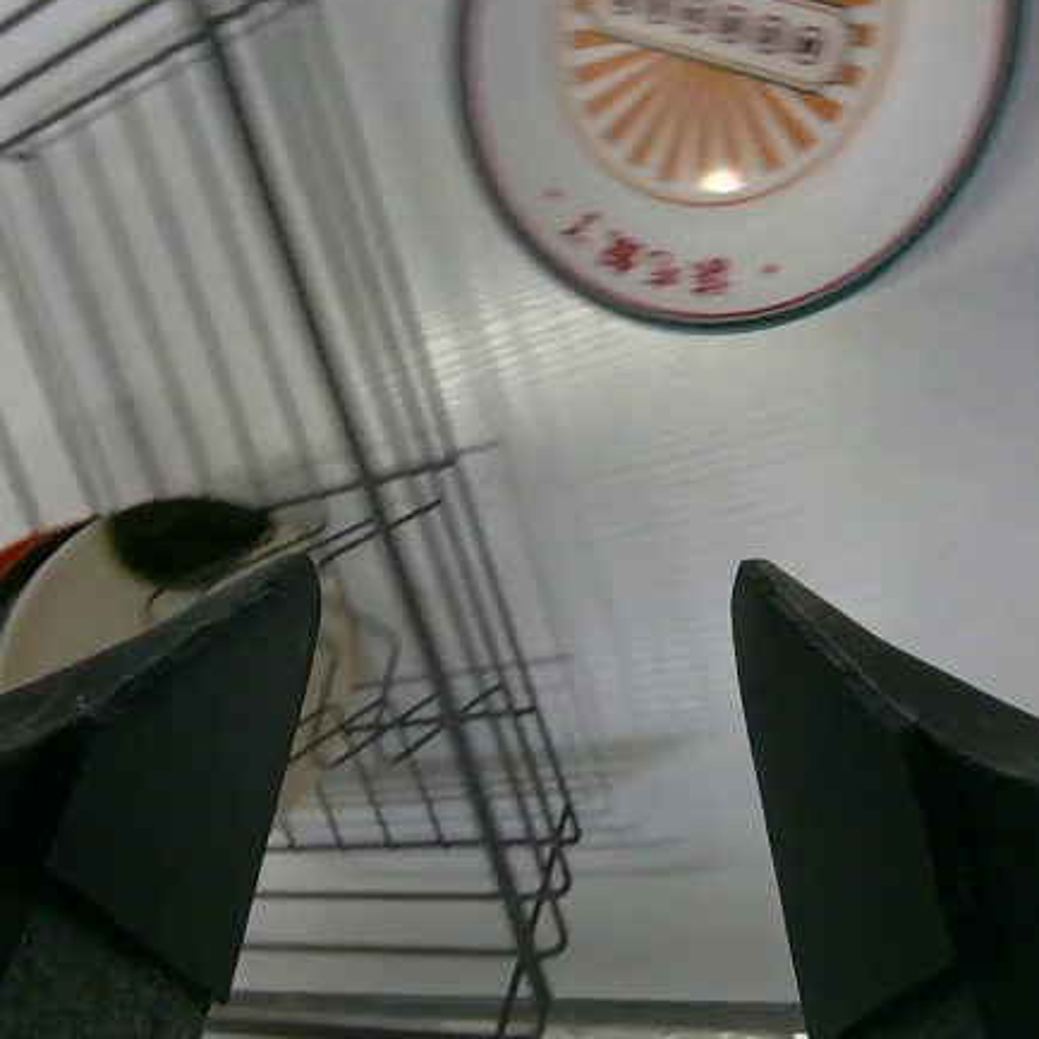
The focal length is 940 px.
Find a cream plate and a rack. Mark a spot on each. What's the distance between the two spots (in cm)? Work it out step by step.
Cream plate: pixel (731, 92), depth ~ 31.1 cm
Rack: pixel (113, 286), depth ~ 44.0 cm
Difference across the image ~ 27.0 cm
Depth difference = 44.0 - 31.1 = 12.9 cm
Straight-line distance = sqrt(difference across the image**2 + depth difference**2) = sqrt(27.0**2 + 12.9**2) = 29.9 cm
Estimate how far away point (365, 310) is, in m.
0.39
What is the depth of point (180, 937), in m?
0.10
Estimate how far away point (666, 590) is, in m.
0.37
